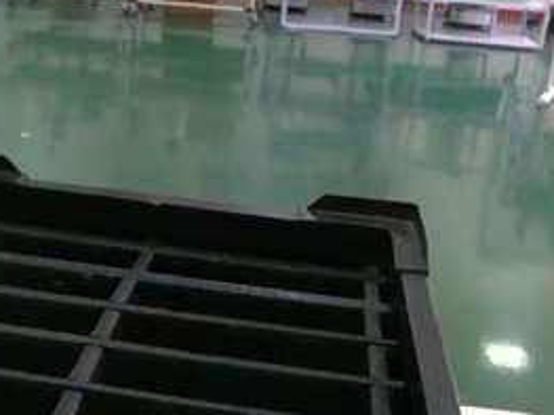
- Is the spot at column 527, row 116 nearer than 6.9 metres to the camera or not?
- Yes.
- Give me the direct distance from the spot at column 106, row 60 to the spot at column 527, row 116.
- 2.25 metres.
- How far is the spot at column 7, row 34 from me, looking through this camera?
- 4.91 metres.
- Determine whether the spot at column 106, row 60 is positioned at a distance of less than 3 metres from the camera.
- No.
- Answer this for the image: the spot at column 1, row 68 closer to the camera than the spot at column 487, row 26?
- Yes.
